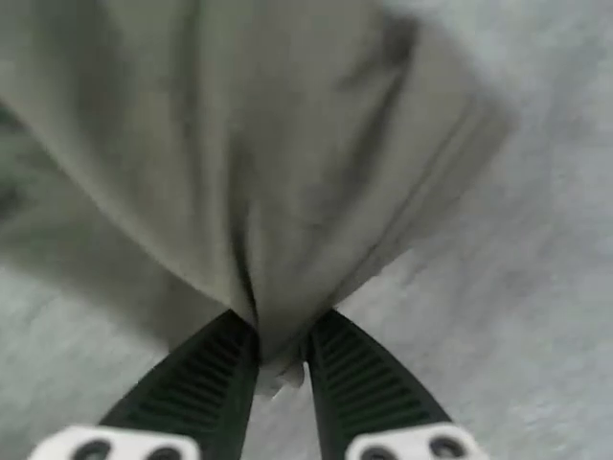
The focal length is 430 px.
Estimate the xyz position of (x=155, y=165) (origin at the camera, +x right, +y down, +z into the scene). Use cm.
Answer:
(-6.1, -2.5, 16.4)

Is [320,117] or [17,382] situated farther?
[17,382]

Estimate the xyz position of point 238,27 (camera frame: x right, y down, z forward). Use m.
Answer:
(-0.027, -0.071, 0.151)

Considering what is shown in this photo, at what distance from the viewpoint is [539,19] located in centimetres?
17.3

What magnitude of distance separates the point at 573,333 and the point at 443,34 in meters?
0.165

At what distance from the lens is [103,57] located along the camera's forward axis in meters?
0.154

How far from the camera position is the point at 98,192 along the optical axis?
0.162 meters

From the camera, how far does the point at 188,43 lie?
15.2 centimetres

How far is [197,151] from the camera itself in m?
0.162

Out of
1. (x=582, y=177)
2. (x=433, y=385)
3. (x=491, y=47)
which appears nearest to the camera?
(x=491, y=47)

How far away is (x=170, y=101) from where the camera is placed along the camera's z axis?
0.519 ft

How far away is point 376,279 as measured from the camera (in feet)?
0.661

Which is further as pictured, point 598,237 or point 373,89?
point 598,237

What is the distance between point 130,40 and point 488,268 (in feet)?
0.586

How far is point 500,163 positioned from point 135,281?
16.2cm

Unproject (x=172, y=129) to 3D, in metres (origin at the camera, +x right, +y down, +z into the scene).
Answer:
(-0.053, -0.037, 0.161)

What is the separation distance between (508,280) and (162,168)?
16.5cm

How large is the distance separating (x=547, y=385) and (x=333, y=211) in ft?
0.544

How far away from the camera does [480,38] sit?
0.172m

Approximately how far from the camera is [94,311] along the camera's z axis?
0.185 meters

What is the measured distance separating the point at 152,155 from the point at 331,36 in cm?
7.9

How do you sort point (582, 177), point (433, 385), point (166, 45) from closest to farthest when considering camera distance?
point (166, 45) < point (582, 177) < point (433, 385)

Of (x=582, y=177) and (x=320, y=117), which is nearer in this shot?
(x=320, y=117)
